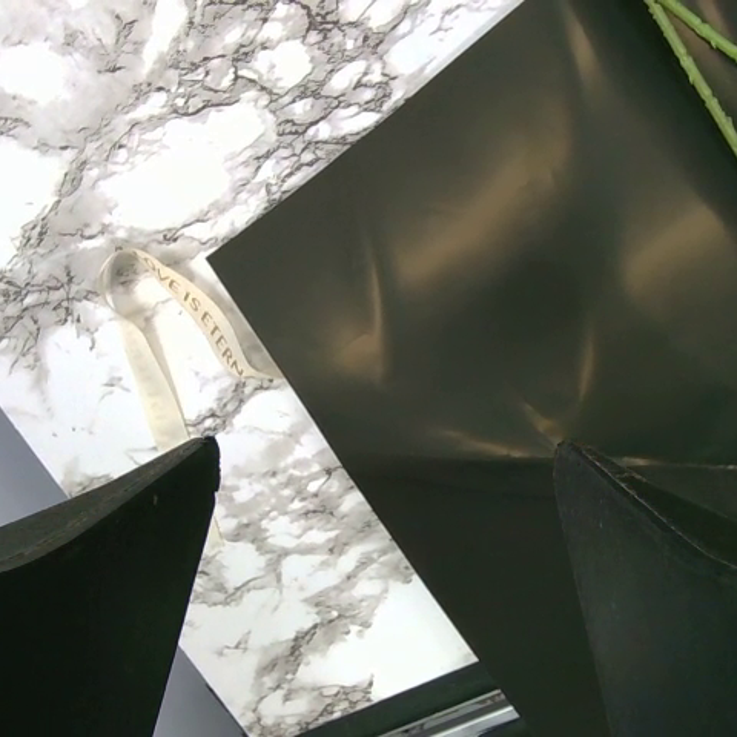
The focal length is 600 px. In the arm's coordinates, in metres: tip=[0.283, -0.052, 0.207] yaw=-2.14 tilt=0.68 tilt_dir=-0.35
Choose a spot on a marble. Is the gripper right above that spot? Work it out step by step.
Marble: pixel (86, 129)
Where the gripper would land: (456, 341)
Gap right in the image ≈ -0.216 m
Gap up in the image ≈ 0.116 m
Image right, in the arm's axes = (cos(yaw), sin(yaw)) = (cos(-2.14), sin(-2.14)) = (-0.539, -0.842)
Image up, in the arm's axes = (-sin(yaw), cos(yaw)) = (0.842, -0.539)
Move = gap right × image right + gap up × image up = -0.216 × (-0.539, -0.842) + 0.116 × (0.842, -0.539) = (0.214, 0.119) m
Goal = tip + move = (0.283, -0.052) + (0.214, 0.119) = (0.497, 0.067) m
Distance to move = √(0.214² + 0.119²) = 0.245 m
Lined up (within 0.02 m)? 0.245 ≥ 0.02, so no
